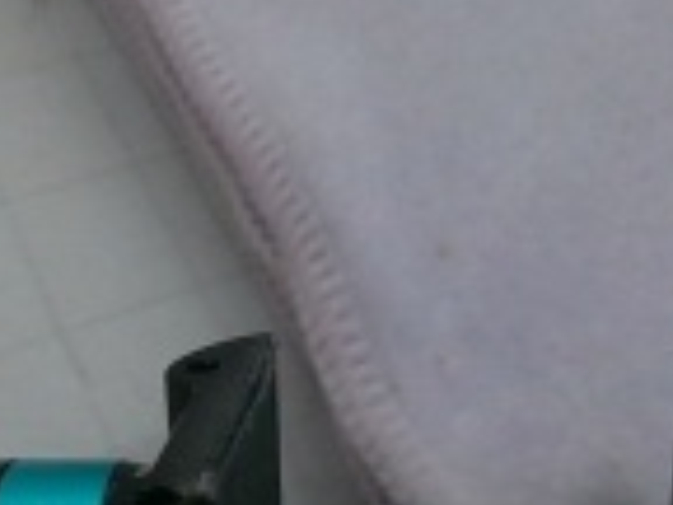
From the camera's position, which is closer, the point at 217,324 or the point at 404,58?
the point at 217,324

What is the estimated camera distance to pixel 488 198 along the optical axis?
13.6 cm

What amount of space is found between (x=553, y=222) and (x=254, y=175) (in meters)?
0.042

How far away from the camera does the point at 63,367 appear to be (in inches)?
5.03

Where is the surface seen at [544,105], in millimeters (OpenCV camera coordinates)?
(32, -22, 158)

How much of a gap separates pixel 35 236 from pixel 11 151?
16 millimetres

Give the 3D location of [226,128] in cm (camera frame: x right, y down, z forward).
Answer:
(-1.3, -1.5, 12.9)

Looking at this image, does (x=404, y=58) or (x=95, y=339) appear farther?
(x=404, y=58)

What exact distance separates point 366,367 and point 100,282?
5.2 centimetres

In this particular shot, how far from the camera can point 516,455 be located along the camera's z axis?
0.329 feet

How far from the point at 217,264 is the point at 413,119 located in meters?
0.035

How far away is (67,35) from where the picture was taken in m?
0.166

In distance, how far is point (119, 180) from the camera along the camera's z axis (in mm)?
148

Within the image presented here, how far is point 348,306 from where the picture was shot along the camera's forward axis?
0.104 metres

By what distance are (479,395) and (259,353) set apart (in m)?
0.027

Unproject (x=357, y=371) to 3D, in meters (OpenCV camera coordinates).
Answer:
(0.002, 0.012, 0.098)

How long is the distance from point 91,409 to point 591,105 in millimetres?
89

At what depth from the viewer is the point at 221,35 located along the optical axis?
151mm

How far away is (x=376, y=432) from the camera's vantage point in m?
0.095

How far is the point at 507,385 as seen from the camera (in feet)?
0.361
